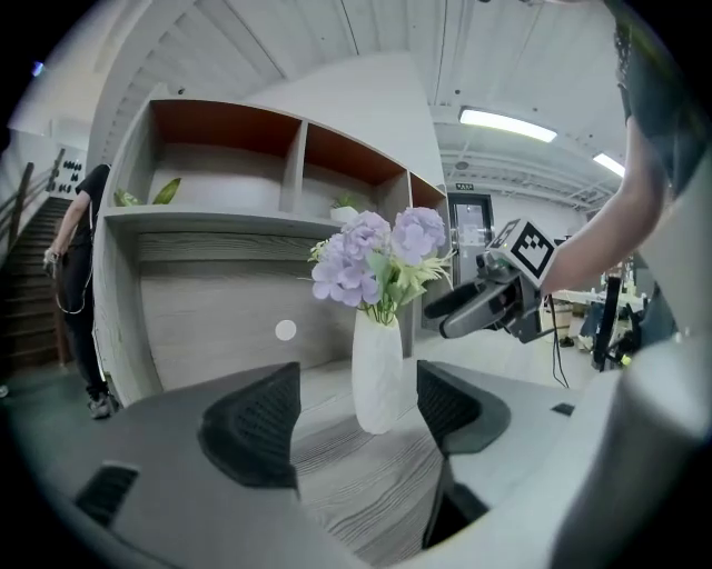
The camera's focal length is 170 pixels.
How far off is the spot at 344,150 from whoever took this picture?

34.6 cm

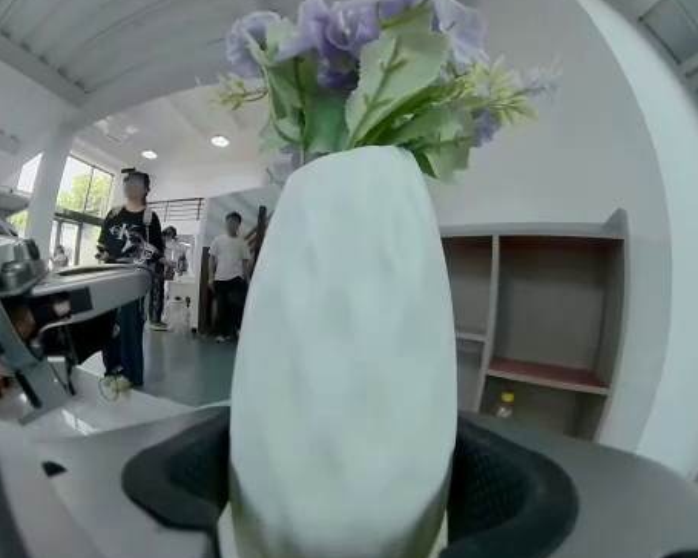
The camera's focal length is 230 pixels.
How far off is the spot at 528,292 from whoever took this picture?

47.0 cm

